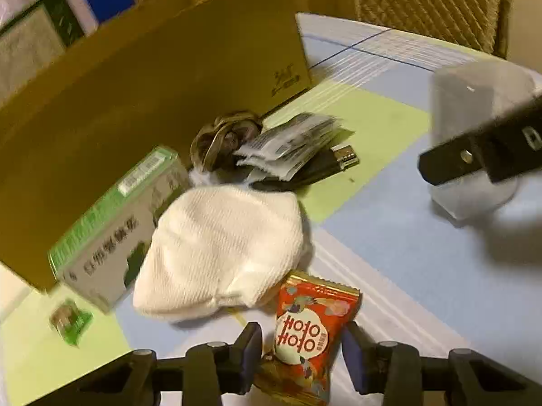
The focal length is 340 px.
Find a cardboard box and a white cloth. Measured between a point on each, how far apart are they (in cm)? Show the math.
Cardboard box: pixel (98, 257), depth ≈ 19.3 cm
White cloth: pixel (224, 243), depth ≈ 18.0 cm
Gap across the image ≈ 9.2 cm
Depth gap = 19.3 − 18.0 = 1.3 cm
Straight-line distance = √(gap across the image² + depth gap²) = √(9.2² + 1.3²) = 9.3 cm
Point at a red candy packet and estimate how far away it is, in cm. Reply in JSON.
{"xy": [312, 311], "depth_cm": 15.4}
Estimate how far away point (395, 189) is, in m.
0.222
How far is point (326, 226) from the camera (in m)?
0.217
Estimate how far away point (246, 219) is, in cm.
19.5
